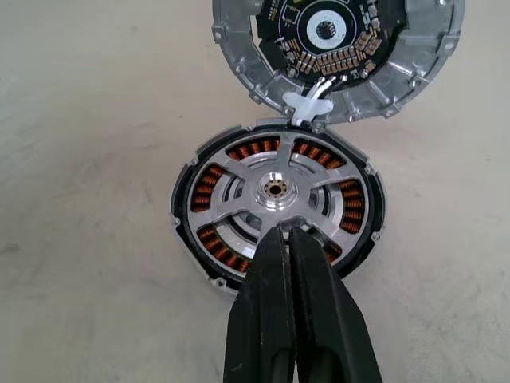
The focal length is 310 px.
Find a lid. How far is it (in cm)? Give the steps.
Pixel: (337, 61)
Edge pixels: (228, 63), (444, 63)
Size in the image = 444 − 228 = 216 px
Physical size ≈ 8.4 cm
Depth = focal length × physical size ÷ size in the image = 310 × 8.4 ÷ 216 = 12.1 cm
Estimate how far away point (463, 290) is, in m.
0.132
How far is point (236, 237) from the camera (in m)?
0.124
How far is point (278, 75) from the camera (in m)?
0.140
